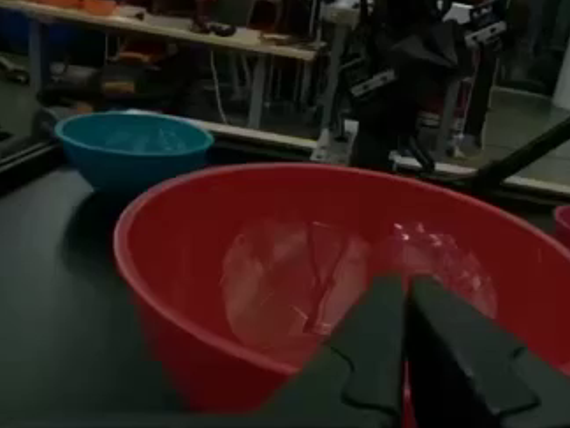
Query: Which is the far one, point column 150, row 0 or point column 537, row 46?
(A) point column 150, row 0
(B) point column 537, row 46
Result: (B)
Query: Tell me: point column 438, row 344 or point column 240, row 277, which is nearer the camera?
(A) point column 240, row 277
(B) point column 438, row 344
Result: (B)
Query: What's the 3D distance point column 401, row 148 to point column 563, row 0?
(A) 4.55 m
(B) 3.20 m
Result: (A)
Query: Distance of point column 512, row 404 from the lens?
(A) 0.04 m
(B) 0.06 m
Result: (B)
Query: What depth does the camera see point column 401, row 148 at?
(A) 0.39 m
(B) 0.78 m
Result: (B)
